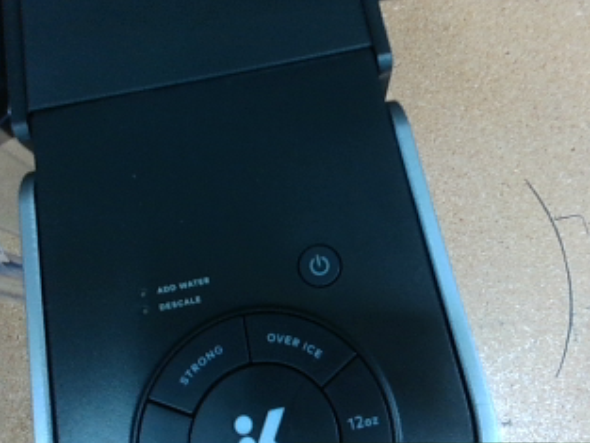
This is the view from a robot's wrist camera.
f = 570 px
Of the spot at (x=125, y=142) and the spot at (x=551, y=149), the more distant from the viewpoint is the spot at (x=551, y=149).
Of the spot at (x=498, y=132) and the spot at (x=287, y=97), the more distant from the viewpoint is the spot at (x=498, y=132).
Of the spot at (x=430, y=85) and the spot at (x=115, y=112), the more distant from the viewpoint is the spot at (x=430, y=85).
